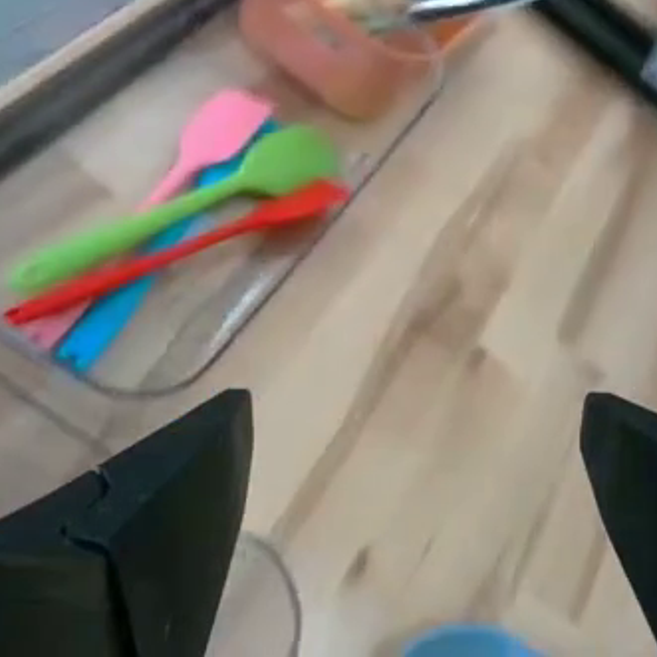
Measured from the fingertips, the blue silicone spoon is 0.25 m away.
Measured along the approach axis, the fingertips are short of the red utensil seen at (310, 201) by 0.29 m.
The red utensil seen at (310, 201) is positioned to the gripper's left.
